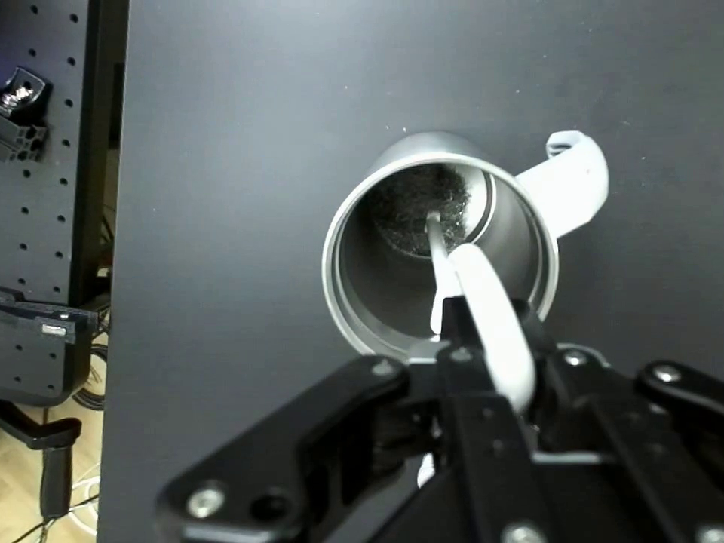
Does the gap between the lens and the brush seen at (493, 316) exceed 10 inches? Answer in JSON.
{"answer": false}
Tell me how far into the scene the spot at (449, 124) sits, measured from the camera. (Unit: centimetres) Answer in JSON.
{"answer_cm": 41}
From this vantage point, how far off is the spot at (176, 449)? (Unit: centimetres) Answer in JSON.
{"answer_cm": 50}
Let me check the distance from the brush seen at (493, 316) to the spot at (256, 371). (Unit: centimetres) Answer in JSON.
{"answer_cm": 36}
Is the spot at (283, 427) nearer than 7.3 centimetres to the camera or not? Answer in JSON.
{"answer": false}
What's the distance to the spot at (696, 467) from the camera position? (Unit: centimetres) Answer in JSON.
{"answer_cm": 8}
